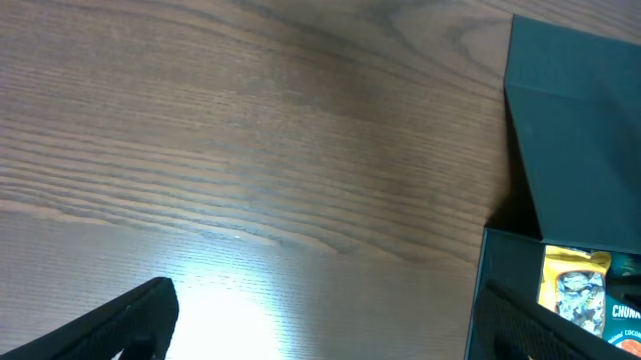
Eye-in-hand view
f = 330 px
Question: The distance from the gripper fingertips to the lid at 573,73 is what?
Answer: I estimate 44.0cm.

